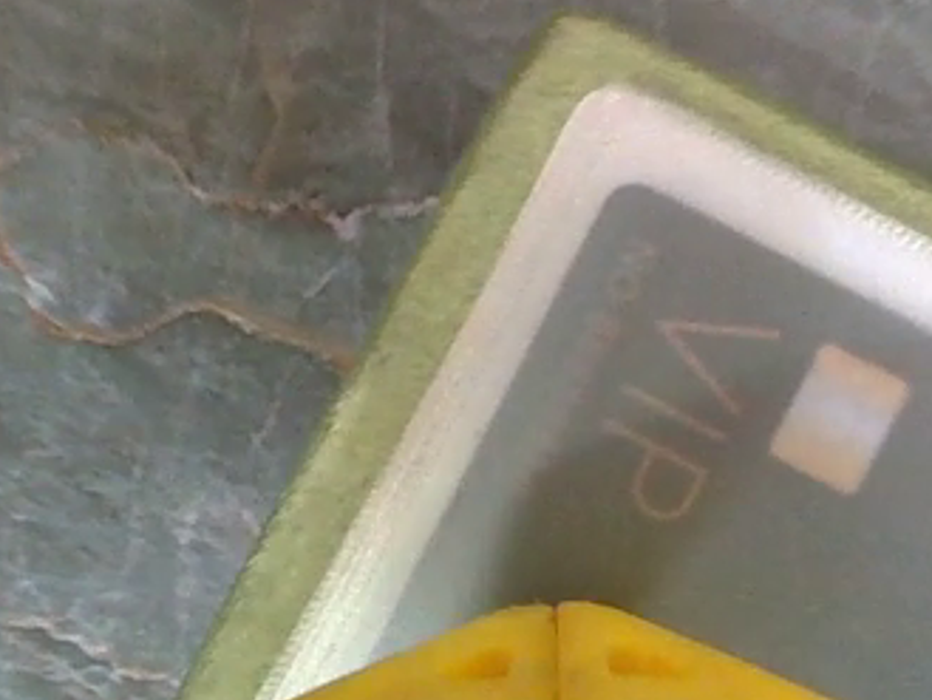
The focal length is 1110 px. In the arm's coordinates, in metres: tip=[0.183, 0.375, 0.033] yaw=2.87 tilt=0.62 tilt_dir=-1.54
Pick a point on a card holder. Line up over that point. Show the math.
Card holder: pixel (406, 318)
Going straight down, the gripper lands at: (610, 615)
Offset right in the image ≈ -0.017 m
Offset up in the image ≈ 0.030 m
Image right, in the arm's axes = (cos(yaw), sin(yaw)) = (cos(2.87), sin(2.87)) = (-0.963, 0.268)
Image up, in the arm's axes = (-sin(yaw), cos(yaw)) = (-0.268, -0.963)
Move = offset right × image right + offset up × image up = -0.017 × (-0.963, 0.268) + 0.030 × (-0.268, -0.963) = (0.008, -0.033) m
New position = tip + move = (0.183, 0.375) + (0.008, -0.033) = (0.191, 0.342) m
Length of the move = √(0.008² + (-0.033)²) = 0.034 m
Lined up before moving (within 0.02 m)? 0.034 ≥ 0.02, so no
